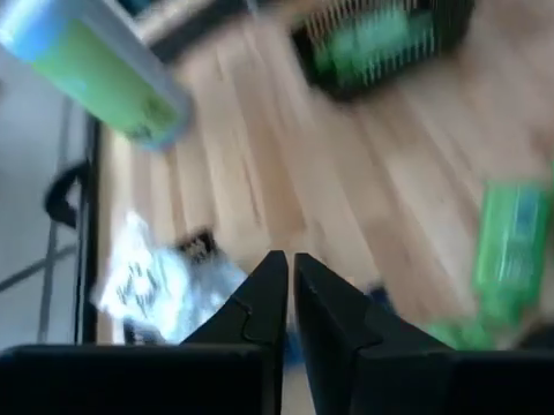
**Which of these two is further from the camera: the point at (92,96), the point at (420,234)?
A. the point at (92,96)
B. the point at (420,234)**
A.

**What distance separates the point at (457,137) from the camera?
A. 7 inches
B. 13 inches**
B.

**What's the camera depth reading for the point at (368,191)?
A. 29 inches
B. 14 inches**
B.

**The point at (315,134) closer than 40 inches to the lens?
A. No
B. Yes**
B.

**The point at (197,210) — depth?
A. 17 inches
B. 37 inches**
A.

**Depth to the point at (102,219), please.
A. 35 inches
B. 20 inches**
B.

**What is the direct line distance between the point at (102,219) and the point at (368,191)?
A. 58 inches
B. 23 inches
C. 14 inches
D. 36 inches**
C.

